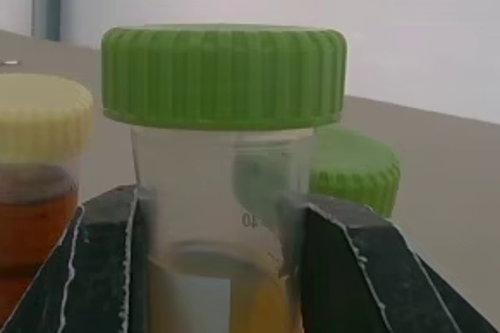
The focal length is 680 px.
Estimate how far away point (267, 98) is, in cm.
7.8
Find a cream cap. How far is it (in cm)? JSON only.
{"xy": [18, 117], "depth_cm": 14.9}
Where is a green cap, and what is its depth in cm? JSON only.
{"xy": [193, 76], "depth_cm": 7.8}
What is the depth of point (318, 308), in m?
0.09
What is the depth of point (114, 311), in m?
0.07
